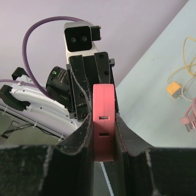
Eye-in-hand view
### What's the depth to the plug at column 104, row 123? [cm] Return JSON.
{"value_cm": 11.9}

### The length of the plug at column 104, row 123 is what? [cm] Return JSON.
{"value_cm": 5.9}

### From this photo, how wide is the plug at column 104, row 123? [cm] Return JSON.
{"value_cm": 1.5}

